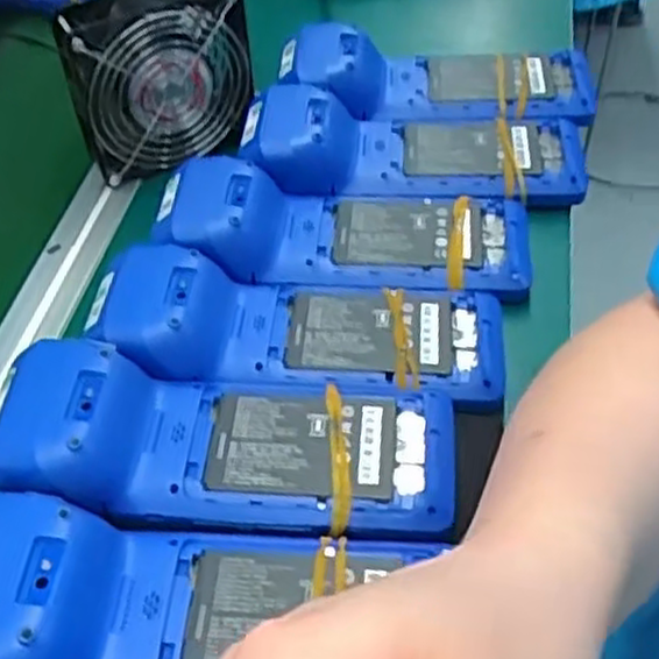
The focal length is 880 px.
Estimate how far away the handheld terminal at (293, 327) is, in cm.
48.4
